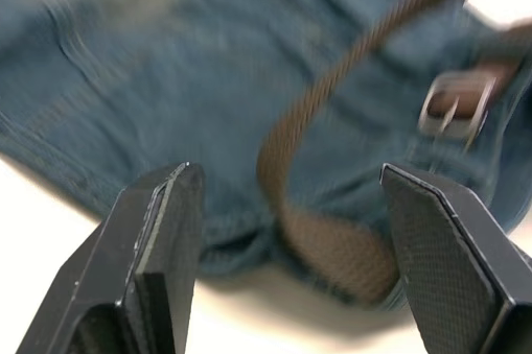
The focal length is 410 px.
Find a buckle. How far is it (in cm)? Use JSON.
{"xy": [473, 81], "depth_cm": 29.6}
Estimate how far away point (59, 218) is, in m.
0.193
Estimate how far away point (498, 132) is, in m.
0.273
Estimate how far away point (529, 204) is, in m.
0.259
